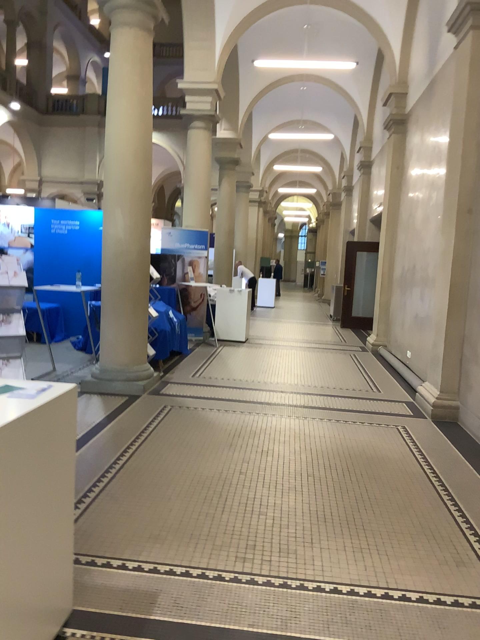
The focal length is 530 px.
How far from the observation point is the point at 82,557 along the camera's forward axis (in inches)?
103

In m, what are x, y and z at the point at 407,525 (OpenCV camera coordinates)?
(1.00, 1.26, 3.17)

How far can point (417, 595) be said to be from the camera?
8.22 feet

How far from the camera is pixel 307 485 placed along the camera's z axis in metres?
3.67

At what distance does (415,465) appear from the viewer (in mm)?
4094

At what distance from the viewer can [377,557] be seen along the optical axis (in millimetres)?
2805

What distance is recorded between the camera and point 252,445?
14.5 ft

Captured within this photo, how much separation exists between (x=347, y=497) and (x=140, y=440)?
1759mm

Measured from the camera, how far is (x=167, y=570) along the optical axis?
8.46 feet

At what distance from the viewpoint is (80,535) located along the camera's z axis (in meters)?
2.82

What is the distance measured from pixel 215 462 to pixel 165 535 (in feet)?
3.69

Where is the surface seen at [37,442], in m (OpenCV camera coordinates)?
(-0.69, 0.44, 1.83)

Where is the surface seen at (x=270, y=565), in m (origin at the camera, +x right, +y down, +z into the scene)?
(0.16, 1.27, 2.69)

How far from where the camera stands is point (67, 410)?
202 cm

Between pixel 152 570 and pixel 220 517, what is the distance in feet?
2.15
